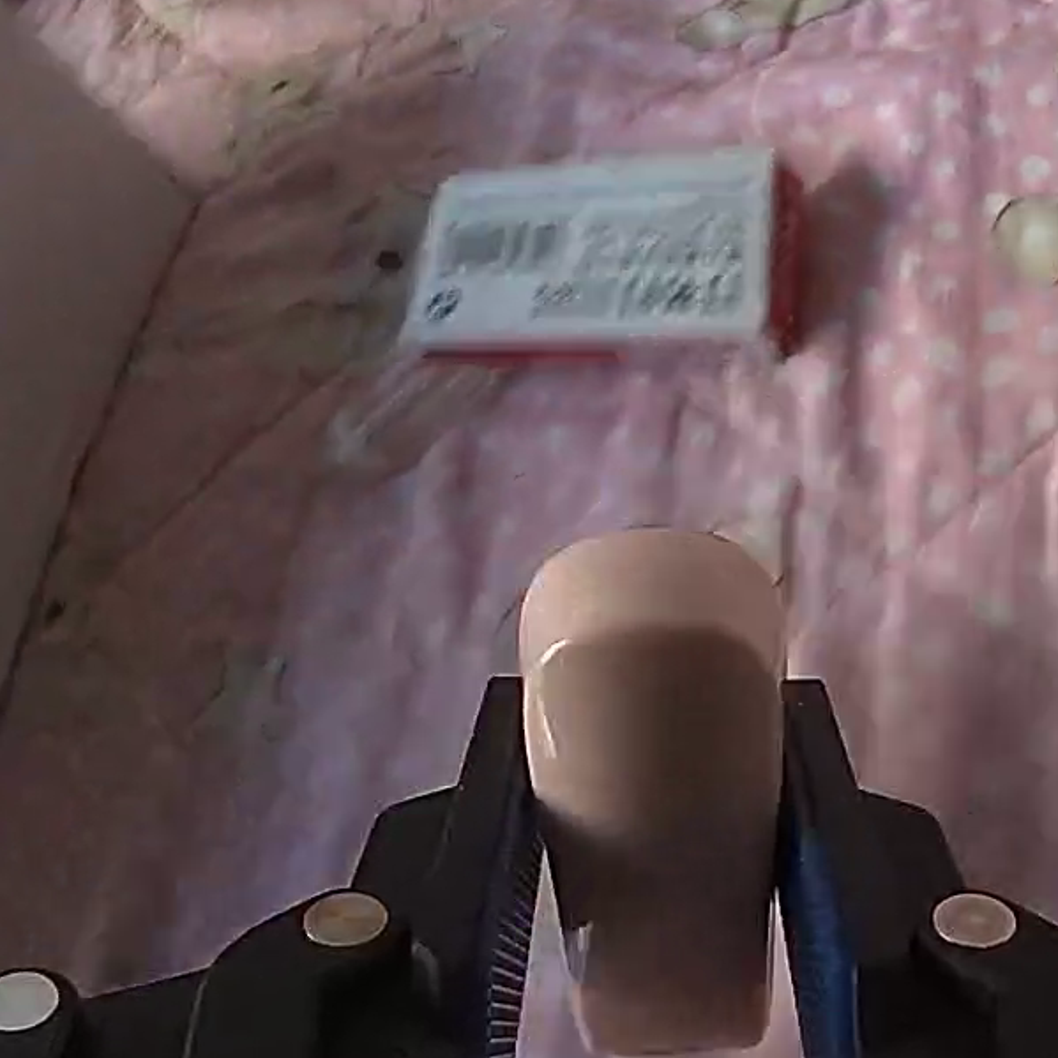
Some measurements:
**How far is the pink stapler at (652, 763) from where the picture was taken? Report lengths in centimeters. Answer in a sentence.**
Seen from the camera, the pink stapler at (652, 763) lies at a depth of 10cm.

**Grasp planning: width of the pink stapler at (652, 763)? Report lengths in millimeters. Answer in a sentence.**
Measured across, the pink stapler at (652, 763) comes to 23mm.

